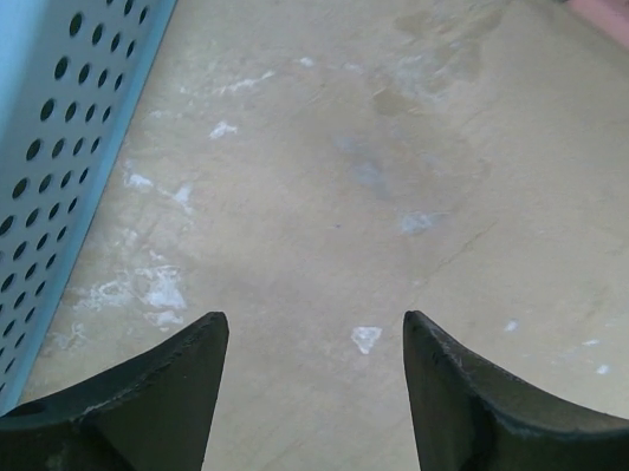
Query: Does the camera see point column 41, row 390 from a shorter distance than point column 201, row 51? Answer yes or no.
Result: No
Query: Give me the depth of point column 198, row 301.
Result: Approximately 24.5 centimetres
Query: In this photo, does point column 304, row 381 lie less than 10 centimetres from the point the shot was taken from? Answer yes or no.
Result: No
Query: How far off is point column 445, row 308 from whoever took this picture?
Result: Approximately 25.5 centimetres
